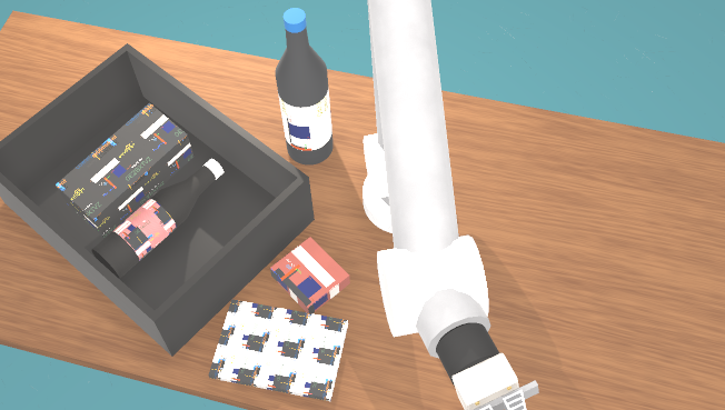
How far is the spot at pixel (135,203) from where the picture was taken in m?
Answer: ~1.32 metres.
the depth at the box @ (309,276) in m?
Answer: ~1.30 metres.
0.7 metres: is the bottle @ (154,221) farther than that from the camera?
Answer: Yes.
Is it the case that the spot at pixel (325,111) lies farther from the camera than the spot at pixel (482,380)?
Answer: Yes.
Quick check: how far is the box @ (309,276) from the book @ (279,350) in m?
Answer: ~0.12 metres.
How far is the book @ (279,350) from where the picture was taken in m?
Answer: ~1.26 metres.
